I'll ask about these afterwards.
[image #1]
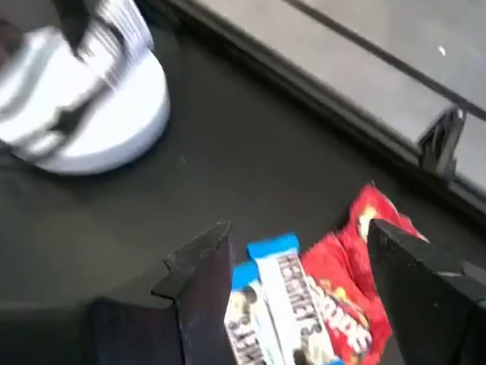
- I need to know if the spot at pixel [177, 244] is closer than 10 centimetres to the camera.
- No.
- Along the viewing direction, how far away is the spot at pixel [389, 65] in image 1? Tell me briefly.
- It's 134.5 centimetres away.
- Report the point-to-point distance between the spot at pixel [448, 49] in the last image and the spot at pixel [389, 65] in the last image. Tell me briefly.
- Looks like 31.1 centimetres.
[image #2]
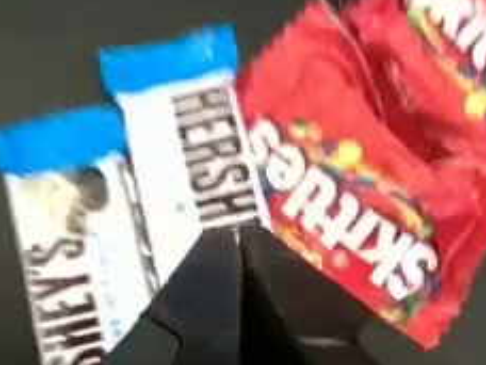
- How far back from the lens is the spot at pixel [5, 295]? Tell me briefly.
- Maybe 16.4 centimetres.
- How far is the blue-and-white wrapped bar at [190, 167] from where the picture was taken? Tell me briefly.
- Looks like 16.4 centimetres.
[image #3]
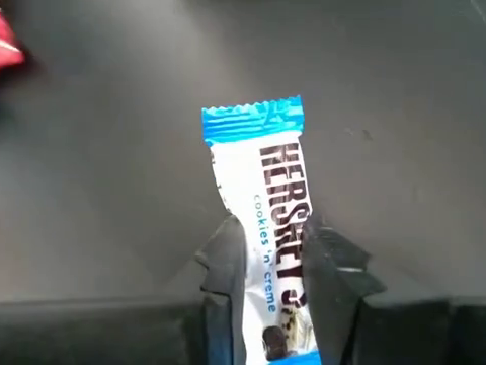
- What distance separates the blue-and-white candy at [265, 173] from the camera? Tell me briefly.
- It's roughly 11.0 centimetres from the lens.
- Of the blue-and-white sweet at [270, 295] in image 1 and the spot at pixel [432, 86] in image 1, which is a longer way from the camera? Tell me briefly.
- The spot at pixel [432, 86] in image 1, I'd say.
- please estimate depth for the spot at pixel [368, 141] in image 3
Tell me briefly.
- Close to 14.3 centimetres.
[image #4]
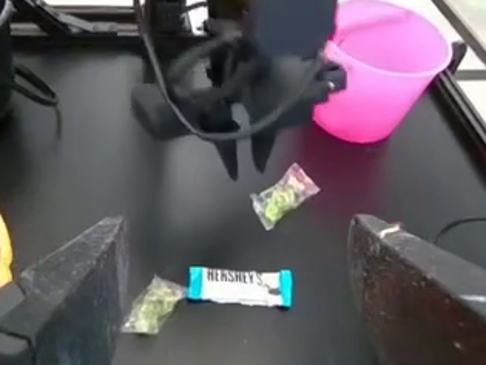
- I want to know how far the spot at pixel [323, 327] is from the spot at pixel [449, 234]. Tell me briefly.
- It comes to 18.7 centimetres.
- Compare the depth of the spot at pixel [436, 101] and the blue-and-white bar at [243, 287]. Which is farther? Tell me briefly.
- The spot at pixel [436, 101], it's more distant.
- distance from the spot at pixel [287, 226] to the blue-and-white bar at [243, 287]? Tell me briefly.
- About 8.8 centimetres apart.
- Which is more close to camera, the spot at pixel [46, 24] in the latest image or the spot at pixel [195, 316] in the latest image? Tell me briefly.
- The spot at pixel [195, 316] in the latest image, by the look of it.
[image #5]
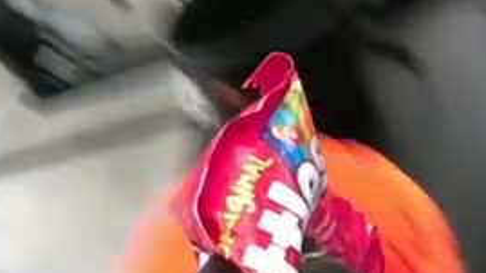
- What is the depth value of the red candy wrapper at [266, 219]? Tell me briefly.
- It's about 9.2 centimetres away.
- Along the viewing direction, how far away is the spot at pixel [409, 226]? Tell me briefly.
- The camera is 31.8 centimetres from the spot at pixel [409, 226].
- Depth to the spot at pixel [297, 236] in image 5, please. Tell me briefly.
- Somewhere near 9.3 centimetres.
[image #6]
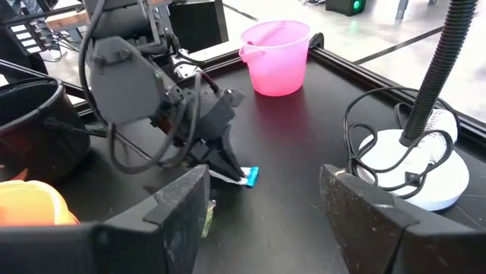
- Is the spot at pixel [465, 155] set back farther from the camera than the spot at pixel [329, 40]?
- No.
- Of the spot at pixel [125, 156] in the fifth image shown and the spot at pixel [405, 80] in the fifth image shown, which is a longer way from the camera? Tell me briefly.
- The spot at pixel [125, 156] in the fifth image shown is further.
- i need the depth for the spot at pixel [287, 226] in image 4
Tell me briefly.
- About 51.4 centimetres.
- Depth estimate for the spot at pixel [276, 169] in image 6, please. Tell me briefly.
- The camera is 38.0 centimetres from the spot at pixel [276, 169] in image 6.
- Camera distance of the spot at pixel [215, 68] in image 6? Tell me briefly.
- Somewhere near 63.2 centimetres.
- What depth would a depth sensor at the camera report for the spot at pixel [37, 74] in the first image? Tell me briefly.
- Roughly 24.9 centimetres.
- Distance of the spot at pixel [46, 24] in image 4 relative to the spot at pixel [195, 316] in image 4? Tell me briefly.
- Roughly 41.1 centimetres.
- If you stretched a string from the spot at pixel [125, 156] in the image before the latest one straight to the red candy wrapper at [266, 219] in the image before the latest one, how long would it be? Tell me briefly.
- About 193.3 centimetres, straight-line.
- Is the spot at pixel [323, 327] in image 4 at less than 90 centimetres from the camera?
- Yes.
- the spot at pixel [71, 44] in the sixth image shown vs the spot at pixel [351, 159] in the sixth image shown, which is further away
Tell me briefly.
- The spot at pixel [71, 44] in the sixth image shown, by depth.
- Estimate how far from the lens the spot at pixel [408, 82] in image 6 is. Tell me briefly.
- Its depth is about 188.7 centimetres.
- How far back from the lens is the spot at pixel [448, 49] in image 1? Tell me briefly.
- About 137.8 centimetres from the camera.
